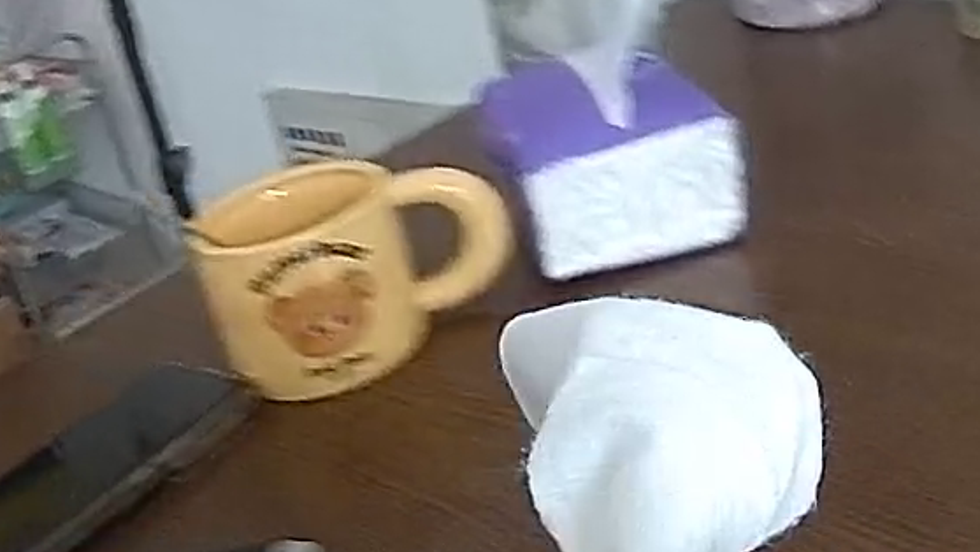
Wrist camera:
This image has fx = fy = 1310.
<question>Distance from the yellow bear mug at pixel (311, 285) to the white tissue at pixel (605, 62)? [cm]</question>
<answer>about 16.9 centimeters</answer>
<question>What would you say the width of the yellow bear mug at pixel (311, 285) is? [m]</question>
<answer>about 0.140 meters</answer>
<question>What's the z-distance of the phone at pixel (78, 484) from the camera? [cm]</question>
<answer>about 52.2 centimeters</answer>
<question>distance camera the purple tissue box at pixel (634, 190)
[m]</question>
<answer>about 0.588 meters</answer>
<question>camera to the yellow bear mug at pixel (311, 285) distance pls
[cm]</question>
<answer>about 53.9 centimeters</answer>
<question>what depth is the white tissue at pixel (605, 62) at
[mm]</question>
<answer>about 596 millimeters</answer>
